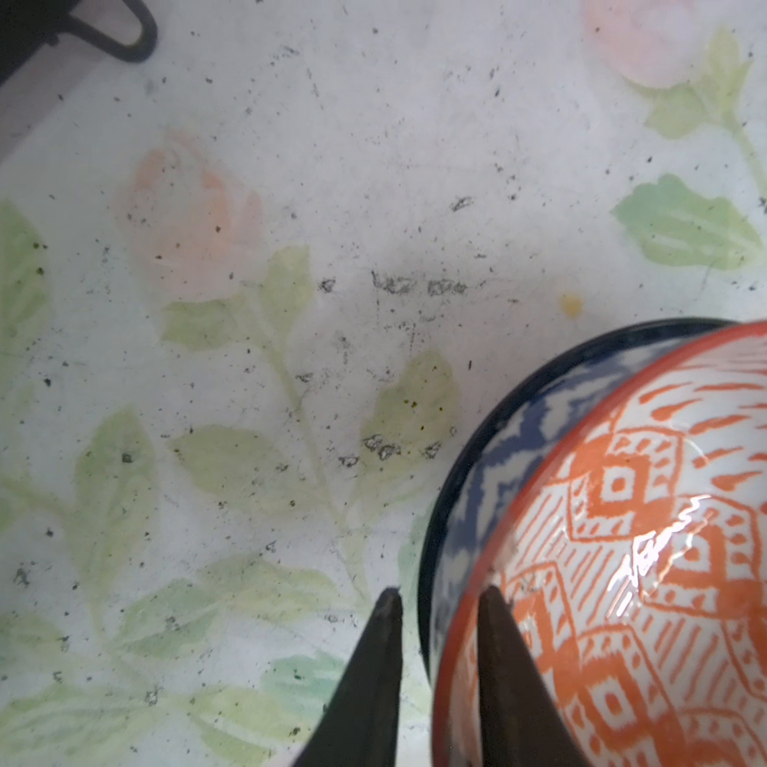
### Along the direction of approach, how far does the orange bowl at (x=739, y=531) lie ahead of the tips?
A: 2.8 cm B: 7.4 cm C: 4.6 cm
A

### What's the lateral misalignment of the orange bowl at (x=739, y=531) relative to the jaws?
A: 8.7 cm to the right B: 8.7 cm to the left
A

